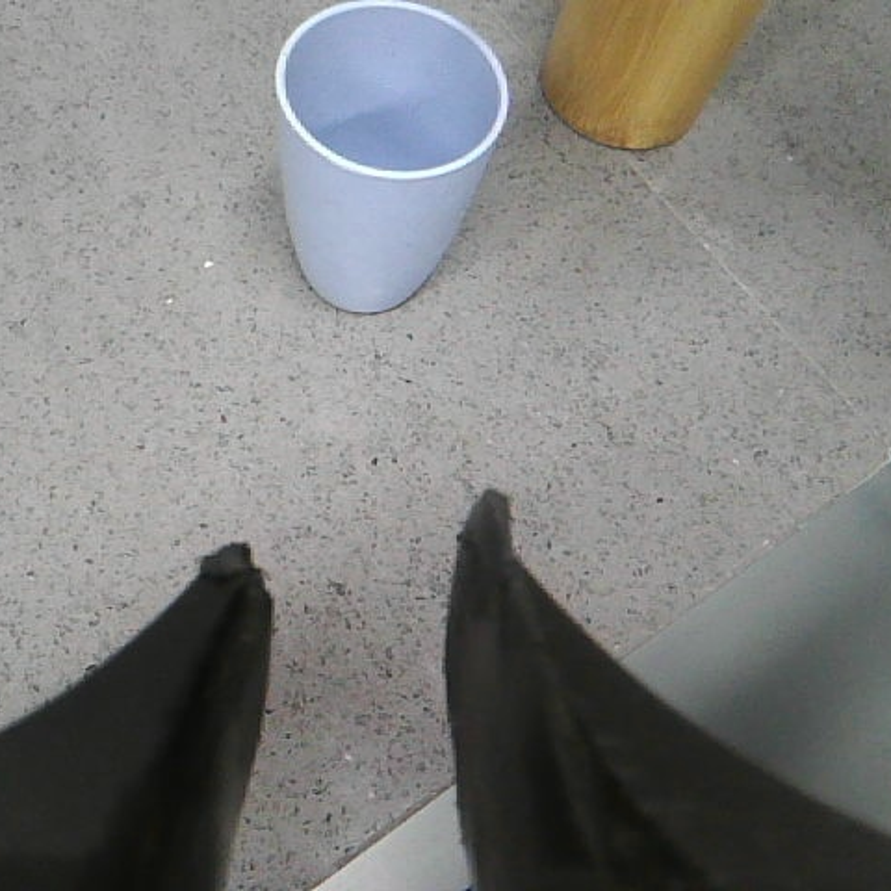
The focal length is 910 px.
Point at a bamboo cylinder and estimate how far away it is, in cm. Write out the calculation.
Position in the image: (633, 65)
Opposite edges: (542, 74), (721, 74)
Apparent size = 721 - 542 = 179 px
Physical size ≈ 8.1 cm
Depth = focal length * physical size / apparent size = 910 * 8.1 / 179 = 41.2 cm
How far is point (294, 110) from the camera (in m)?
0.326
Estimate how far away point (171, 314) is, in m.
0.380
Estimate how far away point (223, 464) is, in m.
0.353
